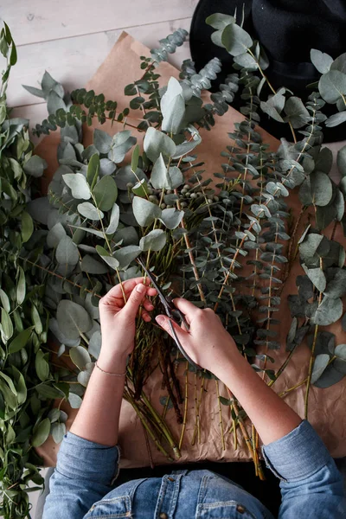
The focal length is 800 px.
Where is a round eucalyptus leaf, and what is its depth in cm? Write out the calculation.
Position in the image: (172, 107)
Endpoints: (171, 132), (174, 78)
Span in pixels = √((174 − 171)² + (132 − 78)²) = 54 px
Real span ≈ 8.2 cm
Distance from the camera = focal length × real span ÷ span in pixels = 800 × 8.2 ÷ 54 = 121.5 cm
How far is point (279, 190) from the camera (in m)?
1.270
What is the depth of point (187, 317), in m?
1.212
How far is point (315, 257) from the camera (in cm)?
133.6
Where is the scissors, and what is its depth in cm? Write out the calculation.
Position in the image: (169, 314)
Endpoints: (138, 257), (196, 368)
Span in pixels = √((196 − 138)² + (368 − 257)²) = 125 px
Real span ≈ 18.8 cm
Distance from the camera = focal length × real span ÷ span in pixels = 800 × 18.8 ÷ 125 = 120.3 cm
